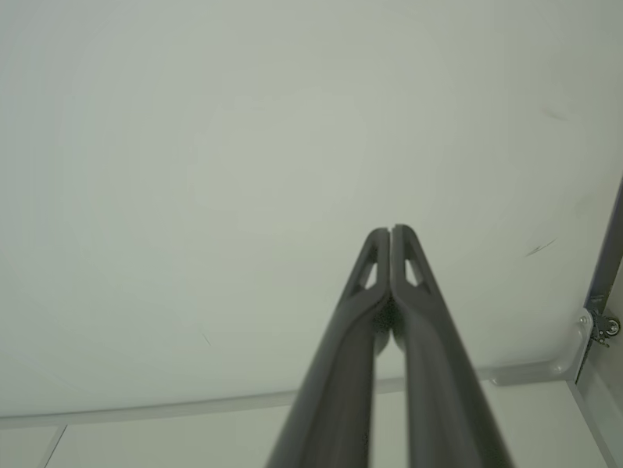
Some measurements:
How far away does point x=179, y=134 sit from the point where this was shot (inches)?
22.0 in.
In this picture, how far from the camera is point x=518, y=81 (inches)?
19.1 in.
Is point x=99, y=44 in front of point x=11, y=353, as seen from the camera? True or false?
True.
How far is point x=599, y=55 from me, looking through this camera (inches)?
18.0 in.
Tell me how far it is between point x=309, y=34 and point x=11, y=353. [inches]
33.3 in.
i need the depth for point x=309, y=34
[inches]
18.8 in.
